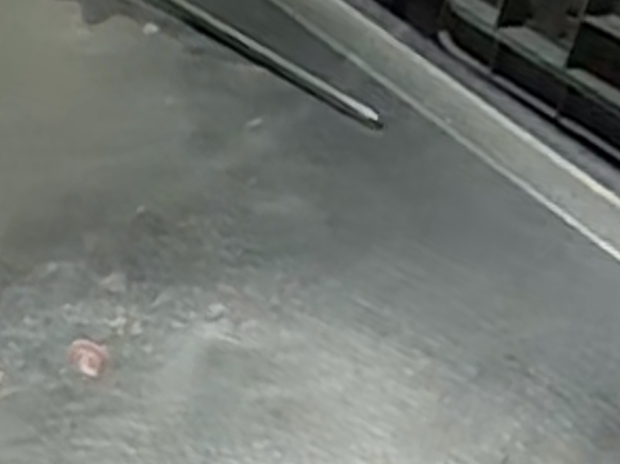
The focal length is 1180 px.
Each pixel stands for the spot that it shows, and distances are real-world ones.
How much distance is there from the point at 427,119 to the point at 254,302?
227mm

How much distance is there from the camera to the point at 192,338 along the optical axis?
738mm

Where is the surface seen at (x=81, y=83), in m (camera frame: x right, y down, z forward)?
(-0.176, -0.114, 0.902)

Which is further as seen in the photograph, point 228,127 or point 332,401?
point 228,127

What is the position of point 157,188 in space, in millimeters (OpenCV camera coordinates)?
(-107, -30, 821)

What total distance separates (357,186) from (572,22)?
195 mm

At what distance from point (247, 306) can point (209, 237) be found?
64mm

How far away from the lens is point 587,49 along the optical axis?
84.0 cm

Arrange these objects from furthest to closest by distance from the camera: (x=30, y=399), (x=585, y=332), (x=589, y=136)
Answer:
(x=589, y=136) → (x=585, y=332) → (x=30, y=399)

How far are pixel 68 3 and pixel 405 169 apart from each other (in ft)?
1.061

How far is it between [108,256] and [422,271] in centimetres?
21.0

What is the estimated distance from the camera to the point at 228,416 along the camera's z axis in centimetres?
70.1

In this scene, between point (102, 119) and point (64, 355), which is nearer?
point (64, 355)

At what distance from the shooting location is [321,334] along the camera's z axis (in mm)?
751

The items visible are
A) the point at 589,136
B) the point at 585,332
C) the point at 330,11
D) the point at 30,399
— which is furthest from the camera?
the point at 330,11

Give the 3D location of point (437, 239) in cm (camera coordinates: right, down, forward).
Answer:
(8.8, 0.5, 81.6)

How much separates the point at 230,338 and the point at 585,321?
0.766 feet

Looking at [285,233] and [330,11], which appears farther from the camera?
[330,11]

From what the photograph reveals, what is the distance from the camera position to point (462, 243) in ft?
2.680

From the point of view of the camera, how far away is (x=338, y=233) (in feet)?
2.644

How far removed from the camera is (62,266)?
2.522 feet

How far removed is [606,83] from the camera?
839 mm

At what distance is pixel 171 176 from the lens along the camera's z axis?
0.827 m
